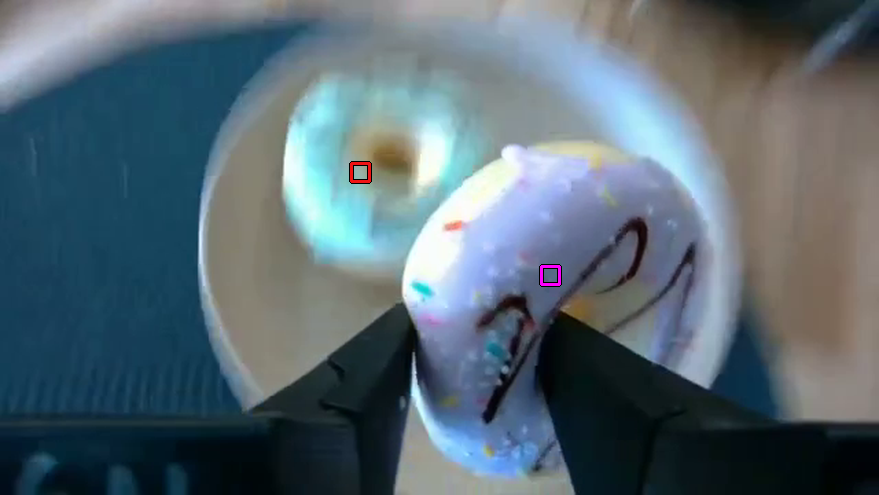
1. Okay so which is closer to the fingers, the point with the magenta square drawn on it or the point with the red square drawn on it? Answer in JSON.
{"result": "point with the magenta square drawn on it"}
